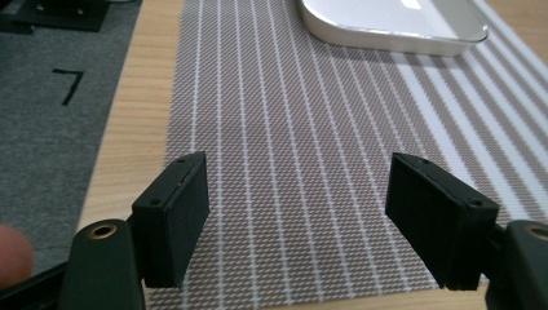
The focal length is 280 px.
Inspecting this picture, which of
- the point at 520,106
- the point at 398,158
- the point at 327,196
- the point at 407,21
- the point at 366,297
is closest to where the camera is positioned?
the point at 398,158

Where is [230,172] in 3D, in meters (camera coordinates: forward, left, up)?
(0.132, 0.020, -0.008)

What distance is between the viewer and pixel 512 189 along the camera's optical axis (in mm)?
156

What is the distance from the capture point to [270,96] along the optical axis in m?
0.164

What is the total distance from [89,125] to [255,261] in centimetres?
95.9

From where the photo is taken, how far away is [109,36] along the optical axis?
3.635ft

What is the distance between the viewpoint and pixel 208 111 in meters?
0.150

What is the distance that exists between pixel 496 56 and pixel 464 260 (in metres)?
0.247

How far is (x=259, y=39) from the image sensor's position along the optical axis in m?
0.191

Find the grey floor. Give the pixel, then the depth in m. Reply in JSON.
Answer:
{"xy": [69, 83], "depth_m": 0.947}

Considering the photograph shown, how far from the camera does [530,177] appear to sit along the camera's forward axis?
6.45 inches

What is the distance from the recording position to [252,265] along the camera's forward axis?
111 mm

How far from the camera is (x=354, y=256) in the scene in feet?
0.393

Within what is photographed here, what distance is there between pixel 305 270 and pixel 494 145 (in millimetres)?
148

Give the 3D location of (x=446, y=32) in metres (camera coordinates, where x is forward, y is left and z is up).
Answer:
(0.242, -0.150, 0.107)

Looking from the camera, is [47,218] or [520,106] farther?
[47,218]

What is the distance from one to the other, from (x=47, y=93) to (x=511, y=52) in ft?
3.825

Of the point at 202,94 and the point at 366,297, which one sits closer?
the point at 366,297
